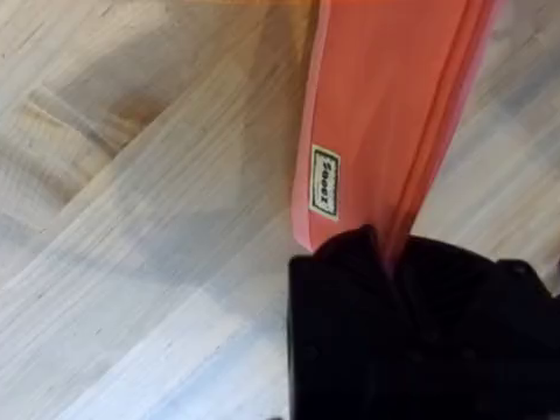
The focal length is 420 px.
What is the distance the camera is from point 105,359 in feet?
0.875

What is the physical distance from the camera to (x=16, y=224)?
21.7 cm

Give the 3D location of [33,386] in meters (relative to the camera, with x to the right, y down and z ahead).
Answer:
(-0.151, 0.108, 0.259)

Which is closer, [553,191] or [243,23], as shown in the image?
[243,23]

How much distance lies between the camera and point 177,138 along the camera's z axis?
0.225 meters

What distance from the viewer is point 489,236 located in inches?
12.98

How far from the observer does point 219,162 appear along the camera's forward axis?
237 millimetres

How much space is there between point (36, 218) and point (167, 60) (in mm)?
105

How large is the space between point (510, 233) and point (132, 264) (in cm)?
28.3

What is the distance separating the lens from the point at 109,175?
0.222 m

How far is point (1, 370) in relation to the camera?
0.248 meters

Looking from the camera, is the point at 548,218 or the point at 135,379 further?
the point at 548,218

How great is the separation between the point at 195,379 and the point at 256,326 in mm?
57

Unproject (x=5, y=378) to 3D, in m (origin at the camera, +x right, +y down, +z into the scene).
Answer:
(-0.162, 0.100, 0.251)

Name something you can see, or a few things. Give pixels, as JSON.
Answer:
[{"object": "fabric", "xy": [390, 105]}]

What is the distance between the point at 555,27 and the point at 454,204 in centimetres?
12.8

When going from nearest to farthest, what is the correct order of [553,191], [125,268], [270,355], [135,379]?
[125,268] → [135,379] → [270,355] → [553,191]

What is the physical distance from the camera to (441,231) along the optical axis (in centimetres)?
31.2
